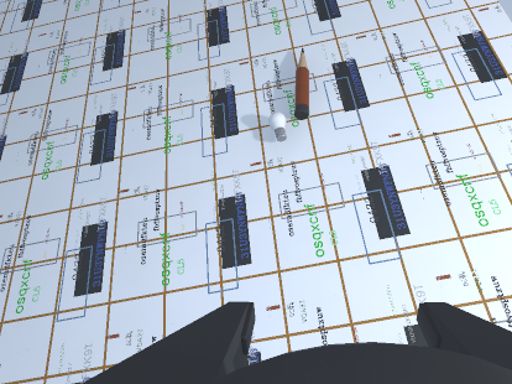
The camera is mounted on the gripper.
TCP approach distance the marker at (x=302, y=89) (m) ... 0.299
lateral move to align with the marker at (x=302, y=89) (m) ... 0.016 to the left
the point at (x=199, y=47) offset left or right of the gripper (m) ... 0.163 to the left
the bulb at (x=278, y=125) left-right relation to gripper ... left
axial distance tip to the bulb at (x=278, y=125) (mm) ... 266
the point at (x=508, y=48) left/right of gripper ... right
